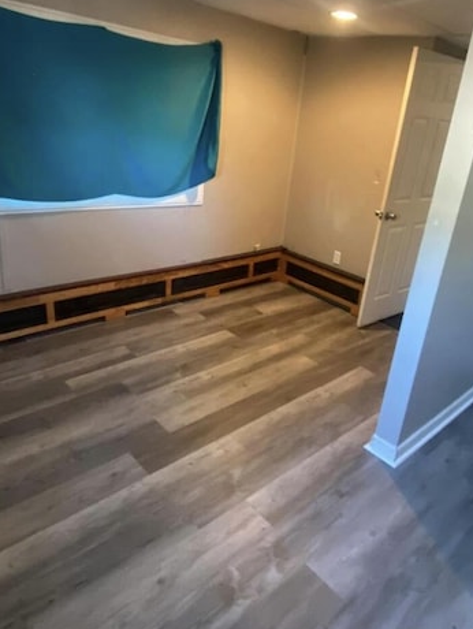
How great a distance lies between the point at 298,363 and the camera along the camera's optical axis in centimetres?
321

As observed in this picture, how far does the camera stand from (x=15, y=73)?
259 centimetres

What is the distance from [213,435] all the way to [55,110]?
1.97 metres

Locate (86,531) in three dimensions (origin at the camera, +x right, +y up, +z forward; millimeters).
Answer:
(-554, -798, 1949)

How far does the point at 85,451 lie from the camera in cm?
231

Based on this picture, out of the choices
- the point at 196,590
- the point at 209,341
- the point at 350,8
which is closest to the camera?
the point at 196,590

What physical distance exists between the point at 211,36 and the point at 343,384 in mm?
2450

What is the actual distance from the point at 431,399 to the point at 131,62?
256 centimetres

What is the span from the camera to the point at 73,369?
9.53 feet

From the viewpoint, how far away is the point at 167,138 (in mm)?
3300

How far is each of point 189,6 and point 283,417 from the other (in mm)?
2598

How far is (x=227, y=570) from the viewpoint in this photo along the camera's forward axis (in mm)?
1848

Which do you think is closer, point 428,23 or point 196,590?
point 196,590

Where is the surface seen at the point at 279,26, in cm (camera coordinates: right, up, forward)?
(32, 214, 361)

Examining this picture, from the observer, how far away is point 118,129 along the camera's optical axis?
306cm

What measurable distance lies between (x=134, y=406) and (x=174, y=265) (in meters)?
1.44

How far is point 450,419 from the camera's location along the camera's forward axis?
9.12 feet

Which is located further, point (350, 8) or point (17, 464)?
point (350, 8)

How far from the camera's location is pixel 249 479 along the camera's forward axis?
2.24 meters

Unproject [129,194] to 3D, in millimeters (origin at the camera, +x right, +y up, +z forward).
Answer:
(-702, 795, 3292)

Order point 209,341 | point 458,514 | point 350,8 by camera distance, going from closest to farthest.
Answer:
point 458,514 < point 350,8 < point 209,341

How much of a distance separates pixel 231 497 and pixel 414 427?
972 millimetres

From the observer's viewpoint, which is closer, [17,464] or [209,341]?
[17,464]
